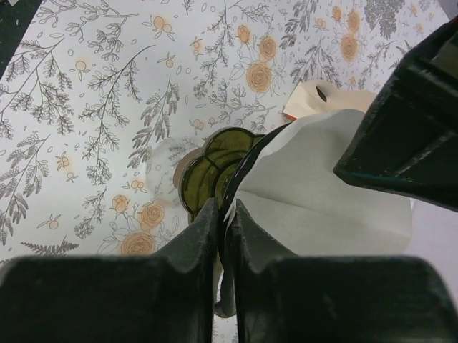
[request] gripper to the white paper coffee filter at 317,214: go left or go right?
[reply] right
